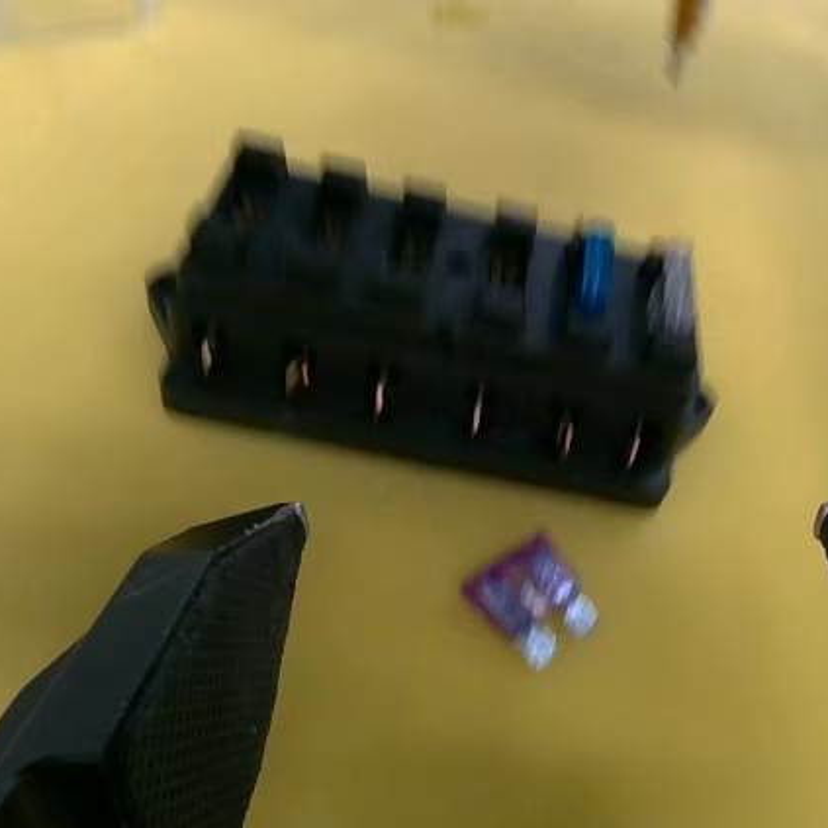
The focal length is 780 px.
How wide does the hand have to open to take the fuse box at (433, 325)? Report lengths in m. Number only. 0.050
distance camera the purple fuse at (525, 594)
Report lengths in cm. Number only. 12.9
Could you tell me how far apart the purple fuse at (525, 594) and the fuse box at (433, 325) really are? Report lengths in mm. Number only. 47
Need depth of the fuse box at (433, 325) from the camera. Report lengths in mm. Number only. 128
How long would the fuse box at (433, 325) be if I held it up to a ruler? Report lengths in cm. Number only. 8.9
